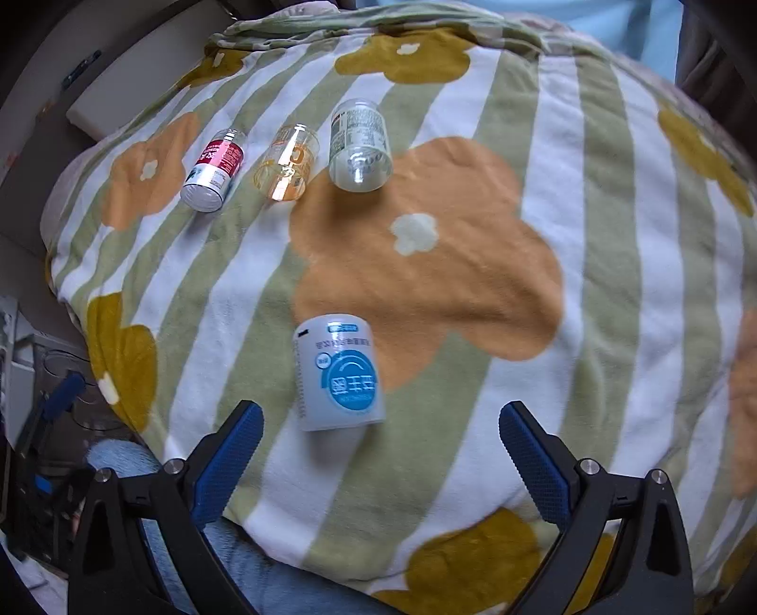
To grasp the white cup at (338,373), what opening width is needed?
5.3 cm
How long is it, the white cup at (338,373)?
7.6 cm
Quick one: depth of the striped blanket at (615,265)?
20.5 cm
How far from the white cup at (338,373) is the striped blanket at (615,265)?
26.6 cm
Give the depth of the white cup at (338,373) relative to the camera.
18.1 cm
